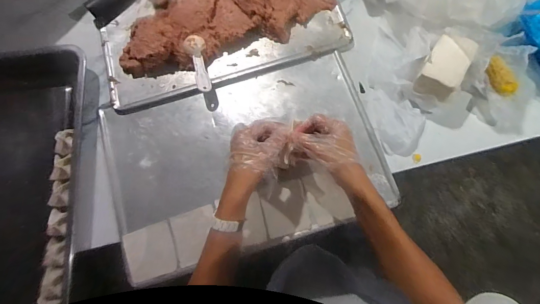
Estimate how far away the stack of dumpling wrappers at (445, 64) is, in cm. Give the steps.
Opposite edges: (461, 36), (430, 95)
Actual size ≈ 10.5 cm
Apparent size = √((461 - 430)² + (95 - 36)²) = 67 px
Focal length ≈ 310 px
Distance from the camera = focal length × actual size / apparent size = 310 × 10.5 / 67 = 48.6 cm
